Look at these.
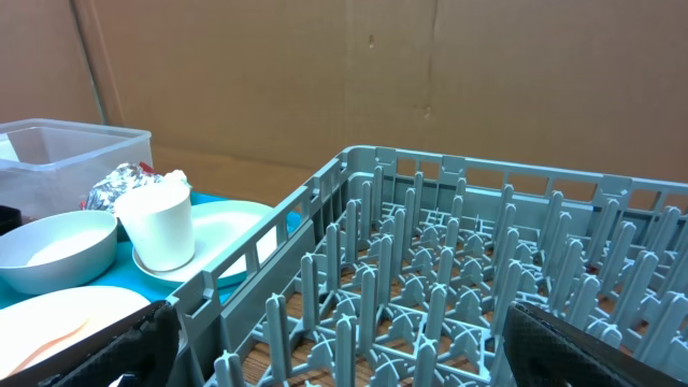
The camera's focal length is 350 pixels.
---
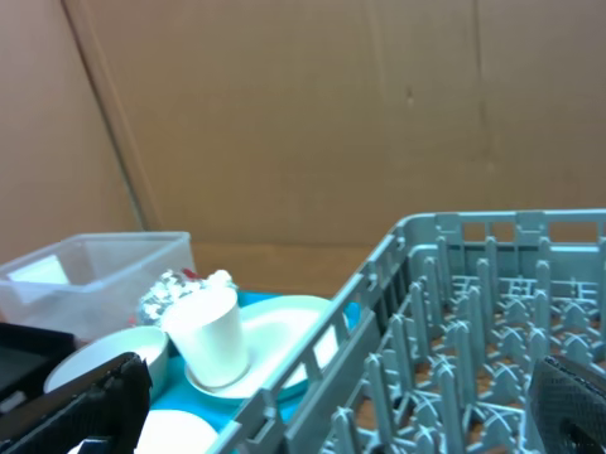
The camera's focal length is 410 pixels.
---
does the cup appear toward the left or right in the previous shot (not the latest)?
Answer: left
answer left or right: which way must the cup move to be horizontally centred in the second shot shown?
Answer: right
